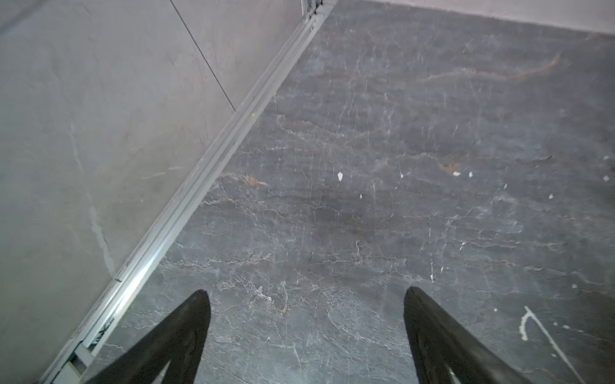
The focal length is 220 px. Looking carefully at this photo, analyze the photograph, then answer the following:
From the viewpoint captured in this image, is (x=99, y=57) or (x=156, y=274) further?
(x=156, y=274)

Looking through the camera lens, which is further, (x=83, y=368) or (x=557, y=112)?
(x=557, y=112)

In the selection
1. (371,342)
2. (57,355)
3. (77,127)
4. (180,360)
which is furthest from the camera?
(57,355)

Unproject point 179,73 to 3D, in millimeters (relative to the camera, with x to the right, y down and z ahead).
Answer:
(-169, -136, 285)

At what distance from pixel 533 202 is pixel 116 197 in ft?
1.558

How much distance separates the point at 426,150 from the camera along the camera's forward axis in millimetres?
260

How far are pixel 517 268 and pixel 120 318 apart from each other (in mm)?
405

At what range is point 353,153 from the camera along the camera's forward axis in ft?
0.895

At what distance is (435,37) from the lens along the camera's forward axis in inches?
13.08

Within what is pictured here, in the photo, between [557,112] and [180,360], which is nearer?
[180,360]

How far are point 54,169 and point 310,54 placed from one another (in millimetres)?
350

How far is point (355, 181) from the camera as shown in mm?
258

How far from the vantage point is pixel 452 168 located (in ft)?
0.808

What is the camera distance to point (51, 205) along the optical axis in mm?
220

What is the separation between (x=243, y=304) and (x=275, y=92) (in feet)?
0.901

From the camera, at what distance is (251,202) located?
267 millimetres

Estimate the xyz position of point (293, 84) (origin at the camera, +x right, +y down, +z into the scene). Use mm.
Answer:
(-22, -144, 338)

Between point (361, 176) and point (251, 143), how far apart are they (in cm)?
15.6

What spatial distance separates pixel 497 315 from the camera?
188 mm

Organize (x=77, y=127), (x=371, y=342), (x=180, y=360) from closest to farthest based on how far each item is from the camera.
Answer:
(x=180, y=360), (x=371, y=342), (x=77, y=127)

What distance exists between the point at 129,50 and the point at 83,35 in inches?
1.47

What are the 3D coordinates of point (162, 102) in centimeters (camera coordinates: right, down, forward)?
(-18.8, -9.8, 27.9)

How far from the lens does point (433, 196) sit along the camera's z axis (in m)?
0.237
